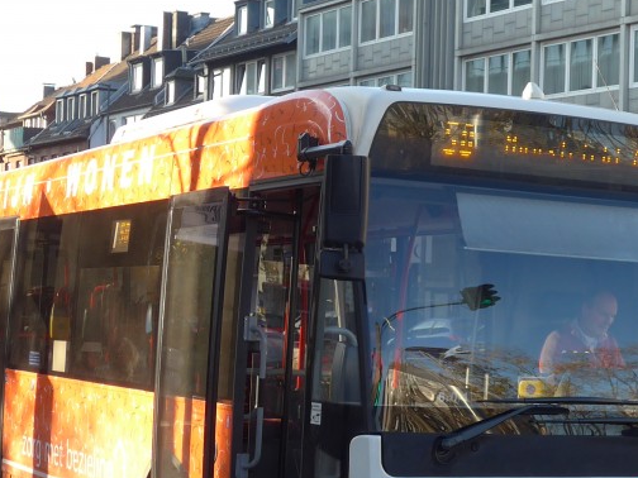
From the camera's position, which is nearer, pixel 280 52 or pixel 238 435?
pixel 238 435

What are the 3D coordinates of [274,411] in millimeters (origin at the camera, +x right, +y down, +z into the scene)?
(-226, 873, 8215)

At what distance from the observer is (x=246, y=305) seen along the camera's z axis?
824cm

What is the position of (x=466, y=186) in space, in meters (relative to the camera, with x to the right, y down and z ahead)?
(0.68, -0.24, 7.42)

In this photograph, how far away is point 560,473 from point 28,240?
6.08 metres

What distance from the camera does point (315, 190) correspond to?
25.4ft

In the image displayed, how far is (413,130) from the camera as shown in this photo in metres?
7.42

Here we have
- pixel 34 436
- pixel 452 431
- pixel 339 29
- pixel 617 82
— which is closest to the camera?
pixel 452 431

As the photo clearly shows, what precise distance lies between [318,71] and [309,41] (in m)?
1.79

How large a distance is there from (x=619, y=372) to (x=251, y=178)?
220 centimetres

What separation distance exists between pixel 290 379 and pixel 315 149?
1.17 m

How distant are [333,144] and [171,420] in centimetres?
229

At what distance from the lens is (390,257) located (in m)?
7.15

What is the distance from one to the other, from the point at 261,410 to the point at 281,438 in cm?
17

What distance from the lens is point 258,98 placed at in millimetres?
9257

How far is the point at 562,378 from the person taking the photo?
23.8 feet

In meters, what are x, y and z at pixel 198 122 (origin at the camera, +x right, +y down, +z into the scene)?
(-0.69, -0.67, 9.46)

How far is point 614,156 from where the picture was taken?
775 cm

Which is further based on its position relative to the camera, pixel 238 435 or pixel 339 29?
pixel 339 29

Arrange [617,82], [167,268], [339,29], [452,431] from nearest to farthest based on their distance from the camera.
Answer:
[452,431], [167,268], [617,82], [339,29]

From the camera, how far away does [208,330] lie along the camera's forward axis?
28.0ft

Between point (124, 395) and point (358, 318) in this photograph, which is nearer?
point (358, 318)

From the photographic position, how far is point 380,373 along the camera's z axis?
22.9ft
